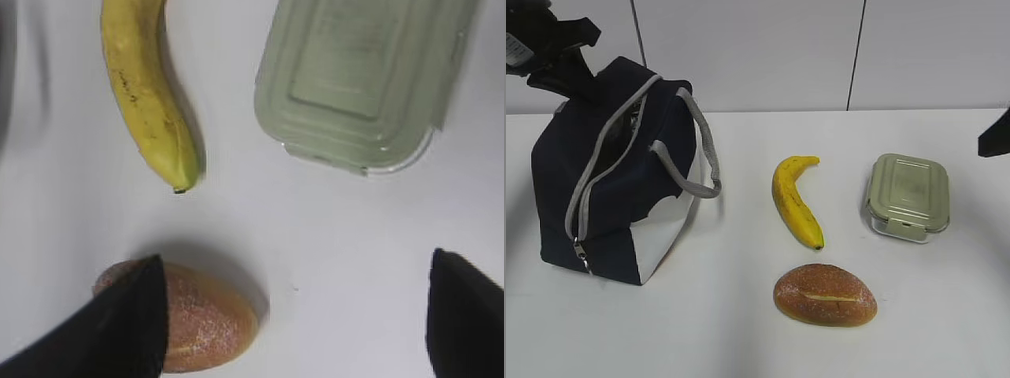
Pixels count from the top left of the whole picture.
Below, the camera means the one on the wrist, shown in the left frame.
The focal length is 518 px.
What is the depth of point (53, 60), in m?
0.429
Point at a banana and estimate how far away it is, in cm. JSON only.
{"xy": [145, 74], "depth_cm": 35.6}
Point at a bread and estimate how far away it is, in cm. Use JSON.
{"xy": [208, 322], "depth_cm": 30.4}
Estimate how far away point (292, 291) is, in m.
0.345
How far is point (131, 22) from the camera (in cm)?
36.1
